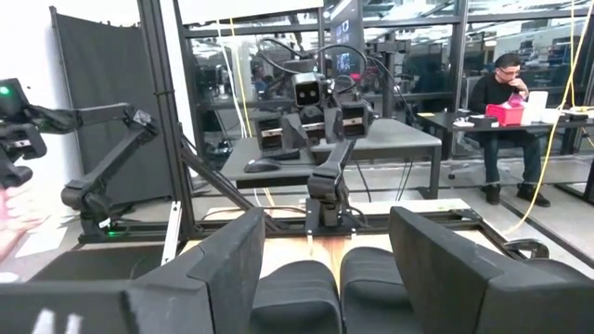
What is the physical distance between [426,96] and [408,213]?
148.19 inches

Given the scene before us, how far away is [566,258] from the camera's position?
2013mm

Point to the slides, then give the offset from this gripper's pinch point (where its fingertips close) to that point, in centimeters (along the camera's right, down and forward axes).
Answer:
(331, 288), offset (1.7, 9.8, 18.1)

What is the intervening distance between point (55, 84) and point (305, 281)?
3268 millimetres

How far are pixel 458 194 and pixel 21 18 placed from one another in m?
4.081

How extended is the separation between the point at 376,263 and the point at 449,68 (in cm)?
368.6

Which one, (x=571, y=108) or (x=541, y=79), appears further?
(x=541, y=79)

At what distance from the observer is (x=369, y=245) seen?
0.717 meters

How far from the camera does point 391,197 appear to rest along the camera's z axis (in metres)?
2.956

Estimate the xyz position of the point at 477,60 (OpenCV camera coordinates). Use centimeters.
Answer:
(197.6, -121.5, 338.7)

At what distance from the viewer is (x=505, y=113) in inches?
91.68

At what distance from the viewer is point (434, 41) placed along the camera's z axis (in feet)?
10.898

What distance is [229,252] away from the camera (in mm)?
71

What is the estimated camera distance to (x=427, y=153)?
1.087 m

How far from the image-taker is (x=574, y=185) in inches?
120.52

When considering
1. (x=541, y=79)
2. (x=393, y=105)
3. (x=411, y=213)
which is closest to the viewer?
(x=411, y=213)

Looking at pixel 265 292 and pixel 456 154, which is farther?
pixel 456 154

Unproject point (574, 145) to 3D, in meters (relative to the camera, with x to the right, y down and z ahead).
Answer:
(3.403, -0.283, 3.745)
